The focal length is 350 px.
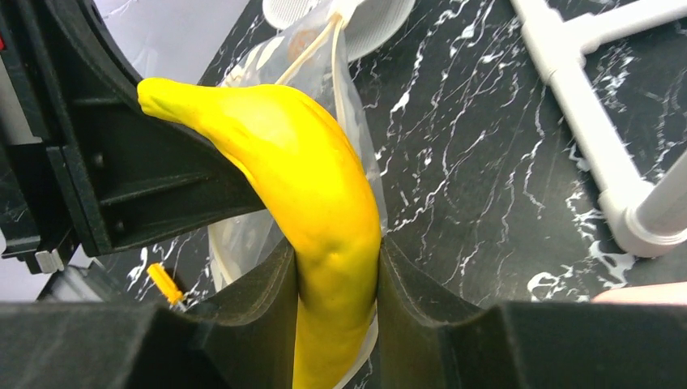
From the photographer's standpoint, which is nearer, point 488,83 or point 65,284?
point 488,83

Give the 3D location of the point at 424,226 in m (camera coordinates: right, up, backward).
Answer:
(0.075, -0.026, -0.327)

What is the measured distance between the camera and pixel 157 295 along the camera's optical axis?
439 mm

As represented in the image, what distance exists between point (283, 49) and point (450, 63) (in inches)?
9.59

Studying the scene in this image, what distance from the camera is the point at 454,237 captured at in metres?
0.31

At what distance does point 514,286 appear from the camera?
0.28 meters

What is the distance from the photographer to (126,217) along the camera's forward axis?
0.504 ft

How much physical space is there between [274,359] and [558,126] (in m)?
0.32

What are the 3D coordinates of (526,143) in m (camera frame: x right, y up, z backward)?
(0.165, 0.050, -0.316)

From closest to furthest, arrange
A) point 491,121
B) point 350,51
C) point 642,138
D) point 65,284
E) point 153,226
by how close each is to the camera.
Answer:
point 153,226, point 642,138, point 491,121, point 350,51, point 65,284

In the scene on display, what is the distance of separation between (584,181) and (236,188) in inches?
10.75

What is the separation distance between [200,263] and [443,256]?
0.955 ft

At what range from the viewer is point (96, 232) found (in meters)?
0.14

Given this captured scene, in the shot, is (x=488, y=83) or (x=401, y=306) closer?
(x=401, y=306)

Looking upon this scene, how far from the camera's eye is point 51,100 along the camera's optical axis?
11.9 cm

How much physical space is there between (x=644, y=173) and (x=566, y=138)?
0.06 m

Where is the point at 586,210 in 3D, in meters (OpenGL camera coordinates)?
(0.191, -0.010, -0.275)

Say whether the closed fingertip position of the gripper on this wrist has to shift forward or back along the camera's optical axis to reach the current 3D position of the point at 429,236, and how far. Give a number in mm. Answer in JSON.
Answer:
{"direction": "forward", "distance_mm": 172}

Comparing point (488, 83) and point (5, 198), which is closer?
point (5, 198)

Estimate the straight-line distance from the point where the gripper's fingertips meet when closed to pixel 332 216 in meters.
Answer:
0.04

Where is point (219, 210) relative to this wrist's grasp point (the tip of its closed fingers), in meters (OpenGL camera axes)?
(-0.059, 0.013, -0.023)

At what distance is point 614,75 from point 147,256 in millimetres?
566

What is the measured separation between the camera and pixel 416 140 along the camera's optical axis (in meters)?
0.37

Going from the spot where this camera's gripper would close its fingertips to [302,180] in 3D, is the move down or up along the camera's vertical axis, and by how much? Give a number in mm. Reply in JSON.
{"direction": "up", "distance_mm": 24}

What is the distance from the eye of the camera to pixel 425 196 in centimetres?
33.8

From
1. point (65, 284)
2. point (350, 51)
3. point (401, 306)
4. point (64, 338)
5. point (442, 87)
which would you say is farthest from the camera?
point (65, 284)

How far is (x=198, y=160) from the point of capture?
0.518ft
